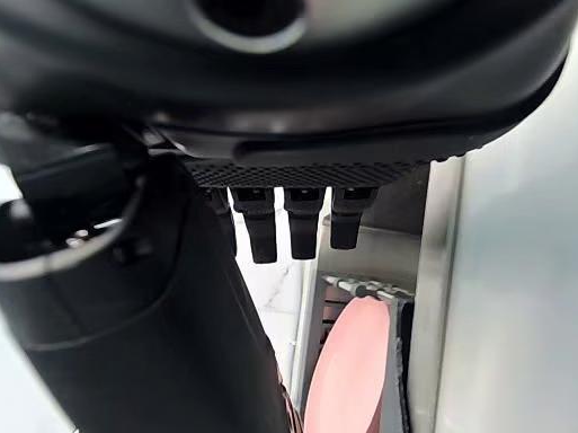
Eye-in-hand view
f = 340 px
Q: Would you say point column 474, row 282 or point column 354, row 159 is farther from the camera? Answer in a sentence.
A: Point column 474, row 282, it's more distant.
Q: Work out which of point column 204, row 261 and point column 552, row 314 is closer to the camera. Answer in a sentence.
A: Point column 204, row 261 is closer.
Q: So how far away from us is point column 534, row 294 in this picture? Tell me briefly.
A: 0.111 m, roughly.
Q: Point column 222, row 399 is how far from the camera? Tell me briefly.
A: Roughly 0.068 m from the viewpoint.
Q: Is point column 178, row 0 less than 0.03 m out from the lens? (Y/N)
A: N.
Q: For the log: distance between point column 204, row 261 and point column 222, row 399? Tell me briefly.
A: Around 0.029 m.
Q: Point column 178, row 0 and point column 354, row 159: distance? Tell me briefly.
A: ~0.039 m
